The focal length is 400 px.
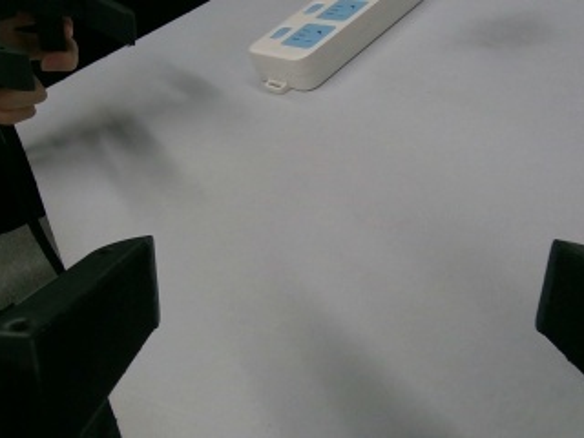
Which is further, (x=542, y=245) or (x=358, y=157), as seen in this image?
(x=358, y=157)

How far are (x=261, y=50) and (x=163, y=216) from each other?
15.4 cm

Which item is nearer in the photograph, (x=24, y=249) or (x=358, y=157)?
(x=358, y=157)

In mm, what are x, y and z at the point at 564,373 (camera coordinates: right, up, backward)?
(96, -54, -135)

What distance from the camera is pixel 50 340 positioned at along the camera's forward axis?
6.1 cm

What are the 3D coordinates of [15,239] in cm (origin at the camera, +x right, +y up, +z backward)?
(-82.4, -6.3, -120.5)

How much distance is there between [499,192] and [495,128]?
5.0 cm

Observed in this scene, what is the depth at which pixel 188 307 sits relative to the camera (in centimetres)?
20.9

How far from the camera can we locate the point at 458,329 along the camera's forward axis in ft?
0.515

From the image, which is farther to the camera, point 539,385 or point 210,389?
point 210,389

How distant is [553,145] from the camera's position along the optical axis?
0.201 metres

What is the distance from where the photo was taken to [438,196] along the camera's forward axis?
204mm

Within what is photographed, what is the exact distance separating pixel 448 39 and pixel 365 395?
0.266 metres

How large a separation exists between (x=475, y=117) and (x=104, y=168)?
28.2 centimetres

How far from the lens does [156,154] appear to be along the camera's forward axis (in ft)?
1.054

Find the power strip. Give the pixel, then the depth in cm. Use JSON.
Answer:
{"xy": [331, 31], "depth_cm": 29.9}

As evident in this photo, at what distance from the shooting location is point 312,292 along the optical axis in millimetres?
190

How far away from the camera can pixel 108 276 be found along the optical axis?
7.5 cm
